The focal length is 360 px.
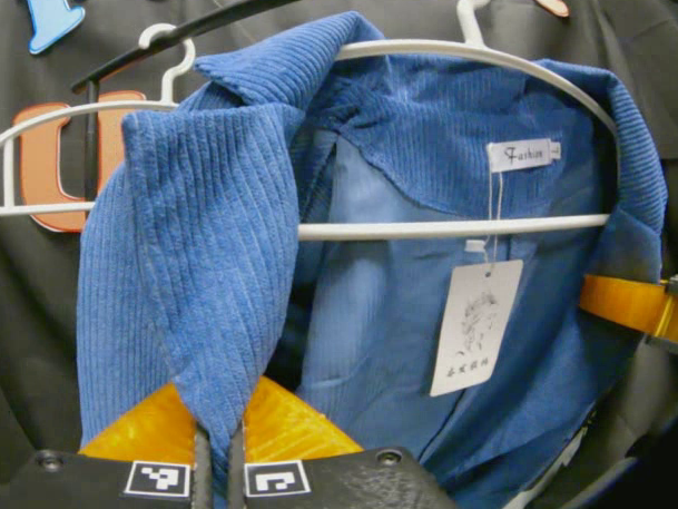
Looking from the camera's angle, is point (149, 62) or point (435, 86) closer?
point (435, 86)

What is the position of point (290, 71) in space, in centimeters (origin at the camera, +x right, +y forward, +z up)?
(-1.3, 10.8, 7.1)

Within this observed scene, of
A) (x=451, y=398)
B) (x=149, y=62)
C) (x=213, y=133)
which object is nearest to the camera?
(x=213, y=133)

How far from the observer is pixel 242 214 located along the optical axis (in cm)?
10.0

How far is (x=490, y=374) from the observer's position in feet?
0.680

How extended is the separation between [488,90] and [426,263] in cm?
10.5

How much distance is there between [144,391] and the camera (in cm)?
10.8

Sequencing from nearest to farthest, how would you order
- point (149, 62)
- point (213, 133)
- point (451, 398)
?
point (213, 133)
point (451, 398)
point (149, 62)

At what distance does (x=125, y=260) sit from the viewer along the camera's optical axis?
0.108m

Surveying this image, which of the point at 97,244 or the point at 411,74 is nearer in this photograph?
the point at 97,244

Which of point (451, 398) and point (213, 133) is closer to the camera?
point (213, 133)

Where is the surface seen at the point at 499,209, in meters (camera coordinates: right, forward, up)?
(0.086, 0.174, 0.023)

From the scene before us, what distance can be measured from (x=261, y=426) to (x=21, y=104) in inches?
31.50

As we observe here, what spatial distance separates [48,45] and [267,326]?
0.814m

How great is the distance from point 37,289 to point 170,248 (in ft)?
2.300

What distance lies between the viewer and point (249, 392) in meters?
0.102

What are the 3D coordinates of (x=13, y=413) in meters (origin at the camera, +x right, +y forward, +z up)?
(-0.768, 0.550, -0.534)

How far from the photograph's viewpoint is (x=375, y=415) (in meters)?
0.203

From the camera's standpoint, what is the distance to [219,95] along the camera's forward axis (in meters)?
0.107

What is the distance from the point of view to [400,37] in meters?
0.521

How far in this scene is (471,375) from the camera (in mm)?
201

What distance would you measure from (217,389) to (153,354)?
0.035 meters

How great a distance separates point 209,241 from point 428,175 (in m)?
0.112
